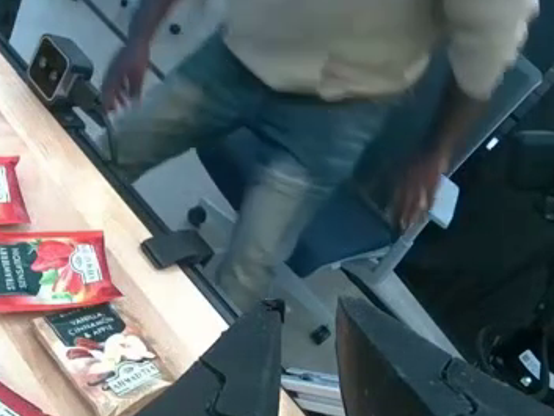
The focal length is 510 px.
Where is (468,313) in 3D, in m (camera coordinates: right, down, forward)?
(0.501, 0.277, 1.343)

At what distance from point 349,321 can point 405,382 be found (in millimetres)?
24

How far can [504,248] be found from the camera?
127.5 centimetres

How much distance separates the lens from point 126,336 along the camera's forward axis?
0.293 meters

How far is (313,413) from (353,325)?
0.272 meters

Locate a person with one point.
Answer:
(347, 60)

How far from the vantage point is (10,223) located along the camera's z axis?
312 mm

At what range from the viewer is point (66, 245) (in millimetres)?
317

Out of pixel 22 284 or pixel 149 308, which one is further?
pixel 149 308

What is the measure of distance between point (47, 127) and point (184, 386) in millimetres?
401

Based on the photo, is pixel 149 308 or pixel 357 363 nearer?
pixel 357 363

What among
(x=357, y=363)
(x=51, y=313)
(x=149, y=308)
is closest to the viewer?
(x=357, y=363)

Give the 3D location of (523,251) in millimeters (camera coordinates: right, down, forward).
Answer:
(597, 108, 1252)

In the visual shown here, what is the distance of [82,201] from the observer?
0.369 metres

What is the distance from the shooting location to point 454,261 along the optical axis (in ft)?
4.425

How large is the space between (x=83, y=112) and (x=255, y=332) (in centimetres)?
40.4

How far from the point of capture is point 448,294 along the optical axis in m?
1.366

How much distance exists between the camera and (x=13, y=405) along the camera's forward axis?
0.746ft
